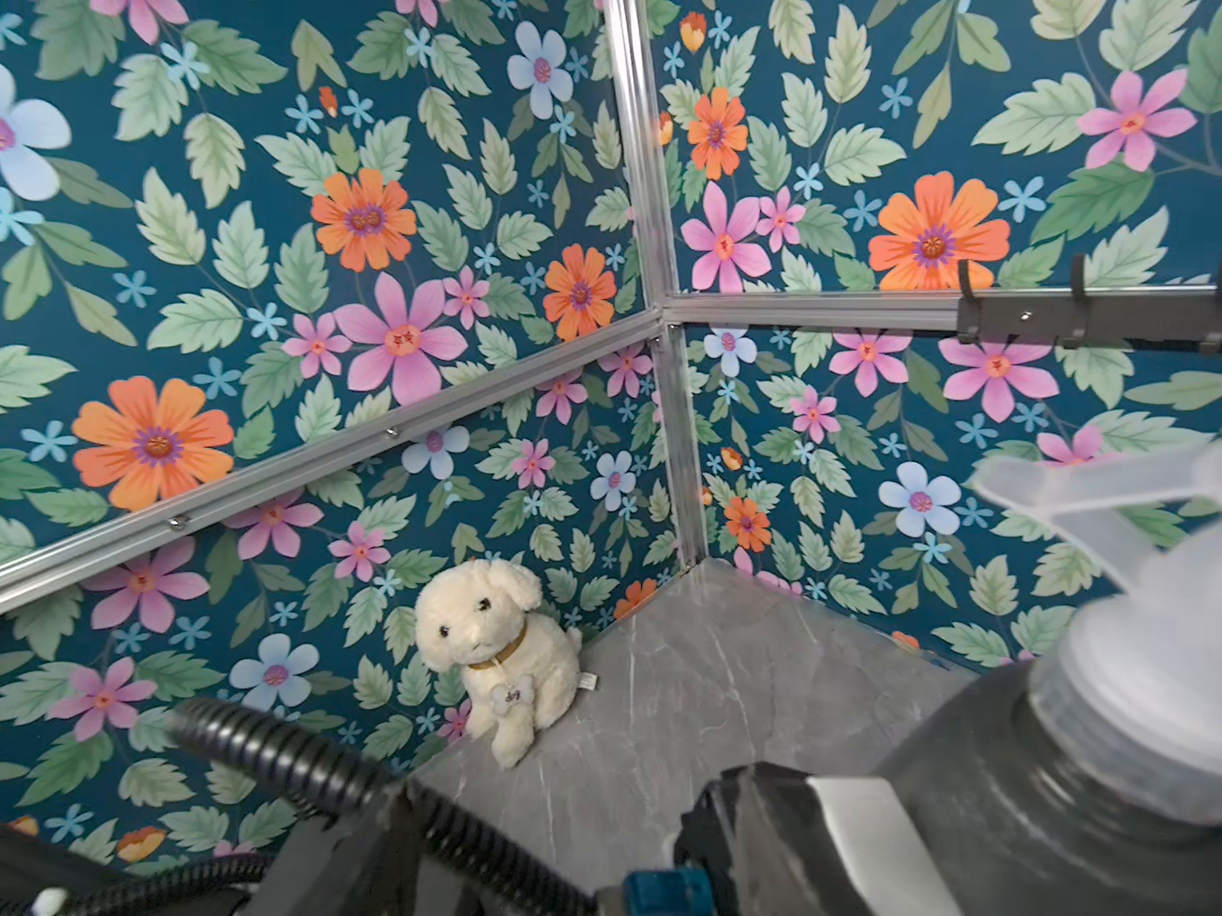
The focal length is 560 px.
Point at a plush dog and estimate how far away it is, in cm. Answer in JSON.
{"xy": [479, 626], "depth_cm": 64.1}
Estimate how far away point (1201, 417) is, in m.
0.441
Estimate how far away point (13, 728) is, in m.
0.498
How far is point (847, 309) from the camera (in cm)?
60.7
